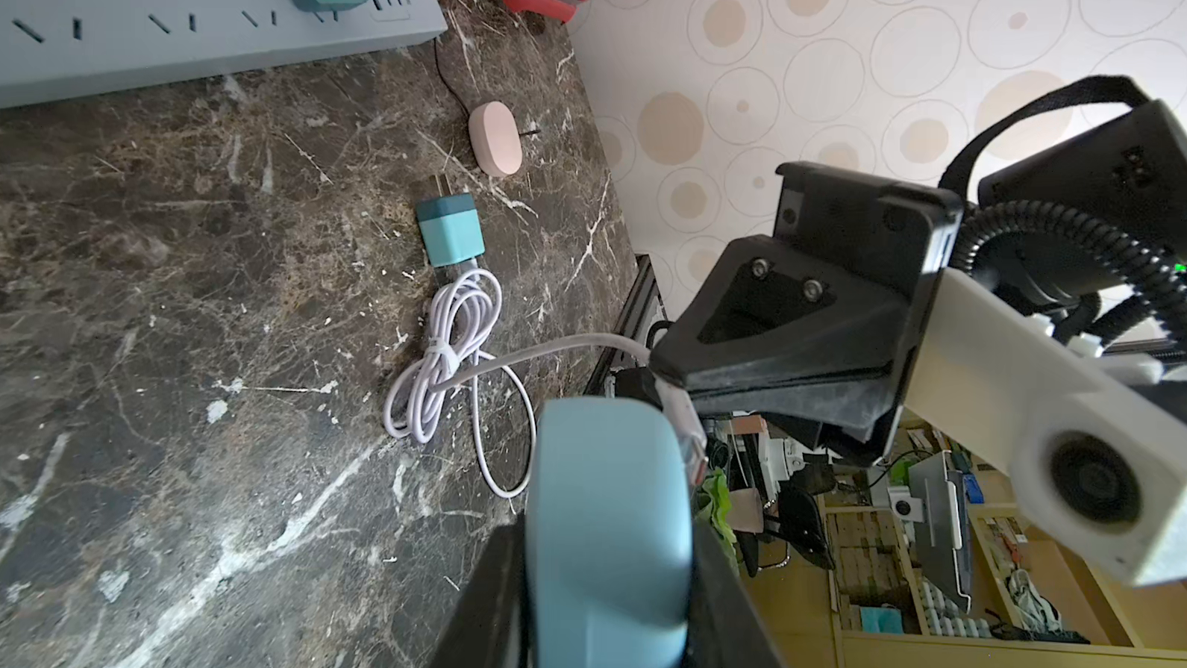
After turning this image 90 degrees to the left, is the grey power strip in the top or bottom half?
Bottom.
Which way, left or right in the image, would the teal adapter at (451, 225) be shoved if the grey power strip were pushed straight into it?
Right.
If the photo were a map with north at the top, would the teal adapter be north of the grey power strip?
No.
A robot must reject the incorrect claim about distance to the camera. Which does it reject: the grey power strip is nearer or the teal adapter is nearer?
The teal adapter is nearer.
